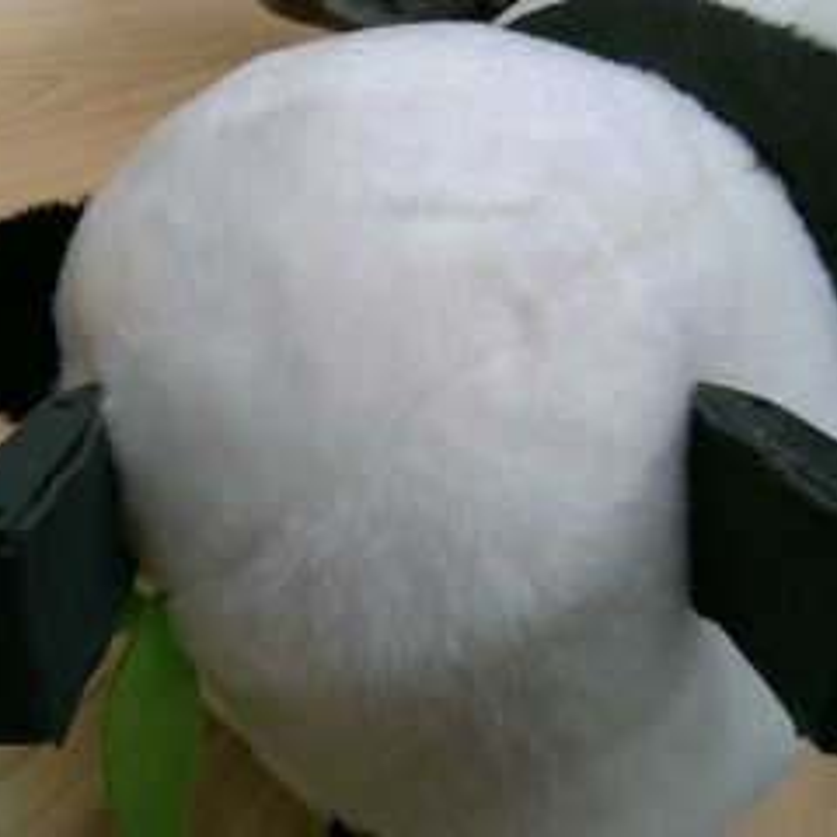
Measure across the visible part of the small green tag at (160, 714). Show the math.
True size ≈ 1.4 cm
Edge pixels: (102, 714), (207, 714)
Size in the image = 207 − 102 = 105 px
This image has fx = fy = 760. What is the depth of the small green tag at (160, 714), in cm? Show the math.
Distance = focal length × true size / size in the image = 760 × 1.4 / 105 = 10.1 cm
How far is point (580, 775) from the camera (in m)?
0.09
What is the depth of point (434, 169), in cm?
9.5
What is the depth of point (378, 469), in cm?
8.7
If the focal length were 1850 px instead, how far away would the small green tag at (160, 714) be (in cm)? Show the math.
Distance = focal length × true size / size in the image = 1850 × 1.4 / 105 = 24.7 cm
